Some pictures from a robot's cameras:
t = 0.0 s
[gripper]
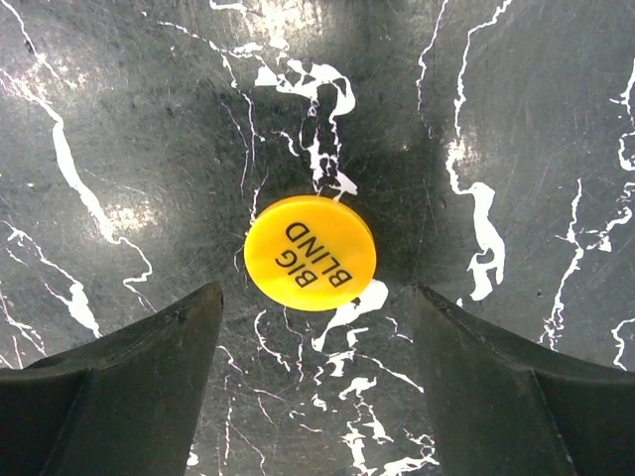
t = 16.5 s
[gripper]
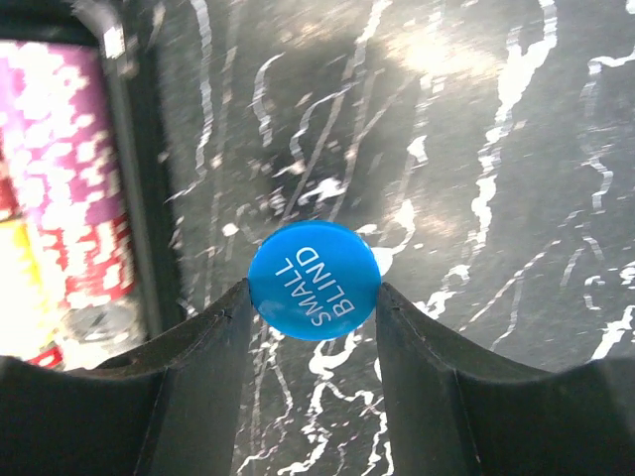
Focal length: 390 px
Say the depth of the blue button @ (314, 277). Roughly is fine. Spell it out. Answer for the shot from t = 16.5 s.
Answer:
fourteen centimetres
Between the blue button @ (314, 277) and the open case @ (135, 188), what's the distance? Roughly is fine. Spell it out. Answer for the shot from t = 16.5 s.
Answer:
eight centimetres
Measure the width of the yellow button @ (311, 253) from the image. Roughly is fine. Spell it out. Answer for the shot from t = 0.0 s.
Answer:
five centimetres
